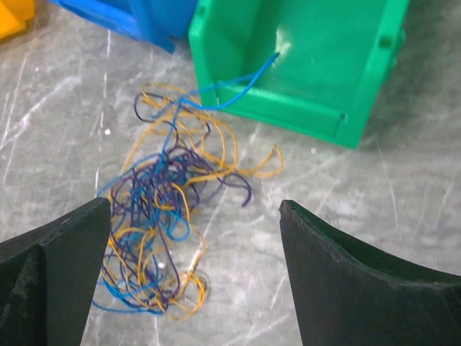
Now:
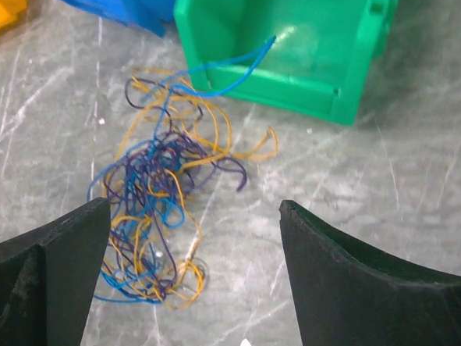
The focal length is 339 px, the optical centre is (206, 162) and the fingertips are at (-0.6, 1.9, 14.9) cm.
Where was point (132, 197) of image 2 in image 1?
[138, 209]
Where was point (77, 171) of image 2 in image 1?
[81, 180]
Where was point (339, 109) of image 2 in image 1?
[345, 133]
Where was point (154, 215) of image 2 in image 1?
[158, 227]
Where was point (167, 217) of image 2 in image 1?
[172, 229]
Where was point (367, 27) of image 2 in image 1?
[375, 60]
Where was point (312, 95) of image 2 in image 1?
[318, 118]
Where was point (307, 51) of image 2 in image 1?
[314, 75]
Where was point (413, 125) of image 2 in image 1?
[413, 149]
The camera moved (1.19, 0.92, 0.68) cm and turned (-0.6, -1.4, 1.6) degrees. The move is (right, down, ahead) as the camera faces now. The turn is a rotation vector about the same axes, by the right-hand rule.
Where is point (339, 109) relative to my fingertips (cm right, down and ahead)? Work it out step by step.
Same point in image 1: (345, 133)
Lens distortion: small
Corrected for the turn = (345, 133) rotated by (0.6, 1.4, -1.6) degrees = (354, 125)
Shift in y = 125 - 109 = 16 px
Pixels from centre = 125 - 162 = -37 px
Depth = (focal length * move down - pixels from centre * move ahead) / shift = (339 * 0.92 - (-37) * 0.68) / 16 = (311.88 - (-25.16)) / 16 = 337.04 / 16 = 21.1 cm
Right of the camera = (x - centre x) * depth / focal length = (339 - 206) * 21.1 / 339 = 8.3 cm
Down from the camera = (y - centre y) * depth / focal length = (109 - 162) * 21.1 / 339 = -3.3 cm
From the fingertips = (right, down, depth) - fingertips = (8.3, -3.3, 21.1) - (-0.6, 1.9, 14.9) = (8.9, -5.2, 6.2) cm
Between the fingers? no
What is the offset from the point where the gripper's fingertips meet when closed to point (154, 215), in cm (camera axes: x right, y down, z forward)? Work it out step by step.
Same point in image 1: (158, 227)
Lens distortion: small
Corrected for the turn = (158, 227) rotated by (0.6, 1.4, -1.6) degrees = (168, 224)
Shift in x = 168 - 154 = 14 px
Pixels from centre = 168 - 206 = -38 px
Depth = (focal length * move right - pixels from centre * move ahead) / shift = (339 * 1.19 - (-38) * 0.68) / 14 = (403.41 - (-25.84)) / 14 = 429.25 / 14 = 30.7 cm
Right of the camera = (x - centre x) * depth / focal length = (154 - 206) * 30.7 / 339 = -4.7 cm
Down from the camera = (y - centre y) * depth / focal length = (215 - 162) * 30.7 / 339 = 4.8 cm
From the fingertips = (right, down, depth) - fingertips = (-4.7, 4.8, 30.7) - (-0.6, 1.9, 14.9) = (-4.1, 2.9, 15.8) cm
Between the fingers? no
